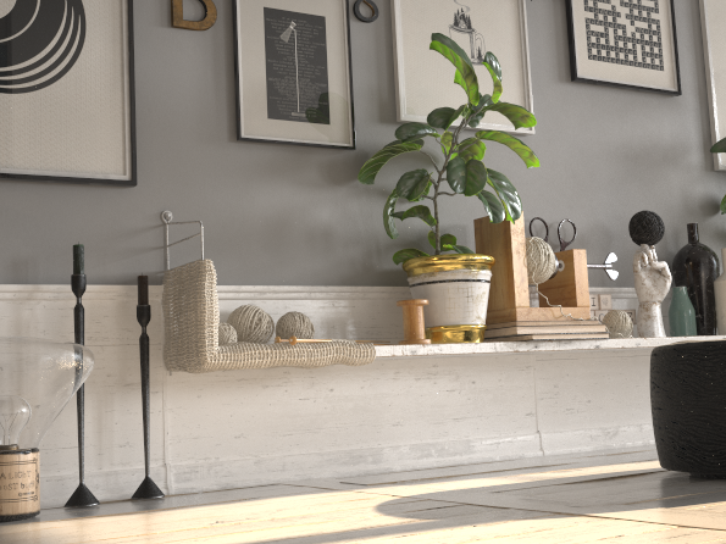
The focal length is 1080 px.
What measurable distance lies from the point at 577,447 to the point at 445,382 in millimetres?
603

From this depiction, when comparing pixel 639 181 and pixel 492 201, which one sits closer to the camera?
pixel 492 201

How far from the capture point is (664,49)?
172 inches

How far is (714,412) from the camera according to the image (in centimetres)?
255

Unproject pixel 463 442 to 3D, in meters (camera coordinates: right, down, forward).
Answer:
(0.34, 0.57, 3.64)

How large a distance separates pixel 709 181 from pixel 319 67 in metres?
1.85

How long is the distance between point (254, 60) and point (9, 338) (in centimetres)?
125

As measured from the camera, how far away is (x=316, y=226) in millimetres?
3471

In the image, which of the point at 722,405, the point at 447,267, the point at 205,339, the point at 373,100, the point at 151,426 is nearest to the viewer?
the point at 722,405

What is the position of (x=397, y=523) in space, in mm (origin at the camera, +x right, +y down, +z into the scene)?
(68, 493, 2122)

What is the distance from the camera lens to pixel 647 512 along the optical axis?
6.70ft

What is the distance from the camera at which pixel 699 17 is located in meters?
4.52

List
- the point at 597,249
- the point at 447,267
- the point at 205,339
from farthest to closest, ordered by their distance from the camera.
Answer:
the point at 597,249, the point at 447,267, the point at 205,339

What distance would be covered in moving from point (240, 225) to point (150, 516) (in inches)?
41.8

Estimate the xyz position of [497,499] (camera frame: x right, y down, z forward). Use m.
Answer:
(0.30, 0.51, 2.44)

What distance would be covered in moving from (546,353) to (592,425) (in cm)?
39

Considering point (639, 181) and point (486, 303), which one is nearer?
point (486, 303)

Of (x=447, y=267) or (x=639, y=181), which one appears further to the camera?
(x=639, y=181)

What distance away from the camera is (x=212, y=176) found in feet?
10.9

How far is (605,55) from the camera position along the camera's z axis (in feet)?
13.7

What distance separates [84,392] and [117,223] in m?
0.49

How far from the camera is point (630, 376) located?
4.08 m

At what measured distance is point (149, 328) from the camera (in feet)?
10.3
